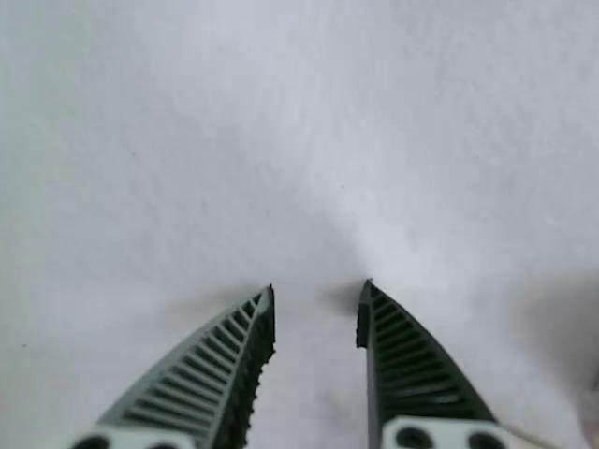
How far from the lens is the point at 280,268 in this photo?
125mm

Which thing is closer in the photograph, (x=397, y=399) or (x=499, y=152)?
(x=397, y=399)

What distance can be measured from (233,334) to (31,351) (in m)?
0.08

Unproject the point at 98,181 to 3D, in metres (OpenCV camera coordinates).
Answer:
(-0.058, -0.013, 0.123)

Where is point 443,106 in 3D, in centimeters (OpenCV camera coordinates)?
(3.9, -3.3, 11.6)

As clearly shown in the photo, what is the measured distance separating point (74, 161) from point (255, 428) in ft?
0.32

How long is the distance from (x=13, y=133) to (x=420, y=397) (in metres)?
0.13

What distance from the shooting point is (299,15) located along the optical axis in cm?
11.3

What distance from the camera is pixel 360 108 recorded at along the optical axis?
11.7cm

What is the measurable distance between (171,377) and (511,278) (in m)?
0.10

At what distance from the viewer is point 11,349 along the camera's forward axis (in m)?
0.13

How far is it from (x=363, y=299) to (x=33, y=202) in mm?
100

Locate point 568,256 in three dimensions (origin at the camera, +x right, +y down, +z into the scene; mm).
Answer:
(77, 9, 122)

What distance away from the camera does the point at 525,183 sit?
119 mm

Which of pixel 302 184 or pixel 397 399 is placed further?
pixel 302 184

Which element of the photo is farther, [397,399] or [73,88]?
[73,88]

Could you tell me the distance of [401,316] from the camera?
9.8cm

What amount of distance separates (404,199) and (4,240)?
11.9 centimetres

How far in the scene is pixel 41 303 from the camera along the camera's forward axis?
13.0cm

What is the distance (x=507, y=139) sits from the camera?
0.12 m

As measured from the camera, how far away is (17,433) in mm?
139
